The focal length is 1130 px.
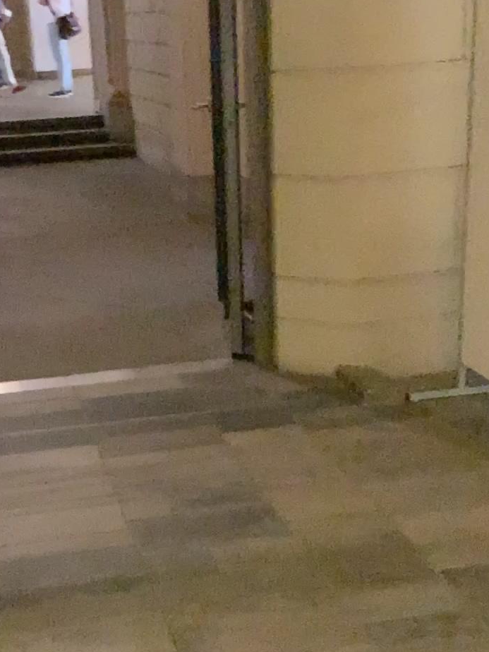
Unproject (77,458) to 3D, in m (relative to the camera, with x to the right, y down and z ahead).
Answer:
(-0.58, 0.46, 3.89)

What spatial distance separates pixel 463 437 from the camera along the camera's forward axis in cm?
395

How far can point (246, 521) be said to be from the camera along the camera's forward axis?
11.1 feet

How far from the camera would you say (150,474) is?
147 inches

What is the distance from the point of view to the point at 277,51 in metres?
4.40

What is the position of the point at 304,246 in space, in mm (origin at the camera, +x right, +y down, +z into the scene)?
(237, -313, 4550)

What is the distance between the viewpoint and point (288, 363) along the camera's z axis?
4.69 m

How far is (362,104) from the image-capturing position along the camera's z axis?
4.40 m

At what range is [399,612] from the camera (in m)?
2.84

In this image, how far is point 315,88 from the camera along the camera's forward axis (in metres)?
4.37

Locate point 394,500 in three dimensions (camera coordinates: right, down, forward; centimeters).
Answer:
(46, 54, 348)

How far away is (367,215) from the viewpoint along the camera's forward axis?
14.8 ft
